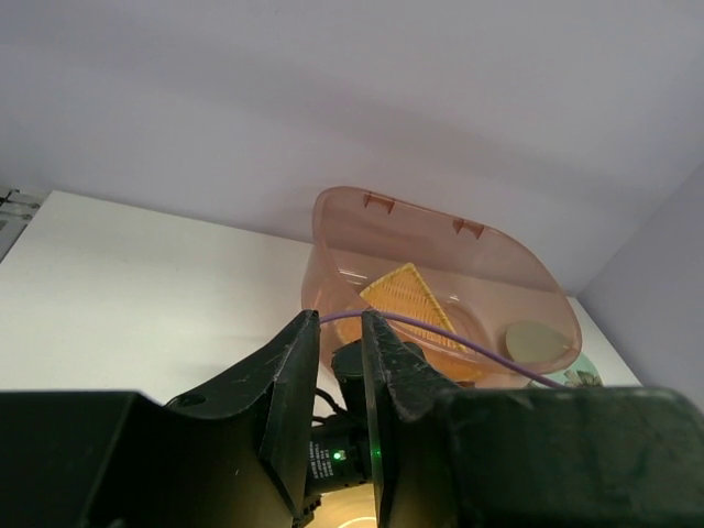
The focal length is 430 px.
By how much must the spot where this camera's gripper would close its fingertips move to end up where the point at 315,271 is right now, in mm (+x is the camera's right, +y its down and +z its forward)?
(-45, -15, 393)

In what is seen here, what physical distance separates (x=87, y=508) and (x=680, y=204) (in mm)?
1082

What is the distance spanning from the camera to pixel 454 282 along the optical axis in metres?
0.825

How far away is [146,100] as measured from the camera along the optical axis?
1.962 ft

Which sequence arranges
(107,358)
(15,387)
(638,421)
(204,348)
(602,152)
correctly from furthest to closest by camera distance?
(602,152) > (204,348) > (107,358) > (15,387) > (638,421)

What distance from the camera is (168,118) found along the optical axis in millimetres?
618

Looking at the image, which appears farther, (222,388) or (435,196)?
(435,196)

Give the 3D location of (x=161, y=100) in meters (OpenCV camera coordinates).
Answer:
(-0.274, -0.239, 0.601)

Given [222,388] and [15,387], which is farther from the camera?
[15,387]

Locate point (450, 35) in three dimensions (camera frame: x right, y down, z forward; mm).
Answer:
(136, -336, 611)

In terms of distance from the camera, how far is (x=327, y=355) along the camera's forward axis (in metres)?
0.563

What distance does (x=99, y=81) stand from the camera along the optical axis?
573 millimetres

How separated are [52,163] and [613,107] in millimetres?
903

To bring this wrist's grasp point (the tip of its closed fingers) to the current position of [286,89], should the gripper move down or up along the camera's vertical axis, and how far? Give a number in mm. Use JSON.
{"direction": "up", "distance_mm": 278}

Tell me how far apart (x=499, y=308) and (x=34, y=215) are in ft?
2.477

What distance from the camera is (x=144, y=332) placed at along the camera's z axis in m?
0.523

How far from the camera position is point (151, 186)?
678mm

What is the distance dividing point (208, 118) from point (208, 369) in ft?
1.186

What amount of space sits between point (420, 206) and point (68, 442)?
2.575ft

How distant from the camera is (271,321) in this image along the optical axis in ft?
2.013

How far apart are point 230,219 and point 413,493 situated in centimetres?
73.4

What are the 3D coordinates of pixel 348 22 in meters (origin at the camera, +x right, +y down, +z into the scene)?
(-0.010, -0.335, 0.578)

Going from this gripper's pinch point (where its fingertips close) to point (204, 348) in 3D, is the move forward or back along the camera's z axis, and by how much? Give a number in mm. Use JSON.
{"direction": "forward", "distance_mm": 388}

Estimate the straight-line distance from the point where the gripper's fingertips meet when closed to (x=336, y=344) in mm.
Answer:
397

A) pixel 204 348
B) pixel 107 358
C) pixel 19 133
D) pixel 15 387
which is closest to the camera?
pixel 15 387

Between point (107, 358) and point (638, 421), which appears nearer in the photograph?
point (638, 421)

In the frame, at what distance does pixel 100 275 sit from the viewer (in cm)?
56.3
